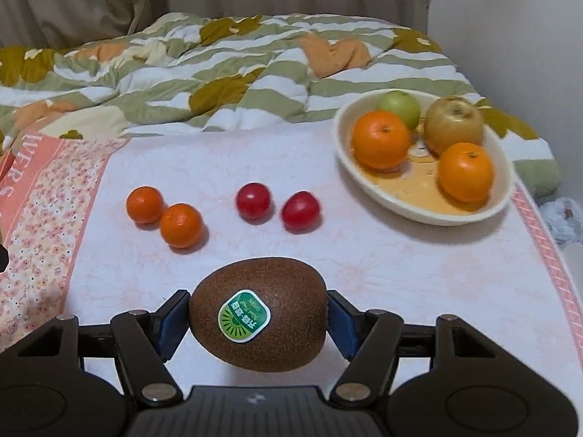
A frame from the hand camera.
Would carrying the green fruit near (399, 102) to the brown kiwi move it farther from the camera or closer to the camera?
closer
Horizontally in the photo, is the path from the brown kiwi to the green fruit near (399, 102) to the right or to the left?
right
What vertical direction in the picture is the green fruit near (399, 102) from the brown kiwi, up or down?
up
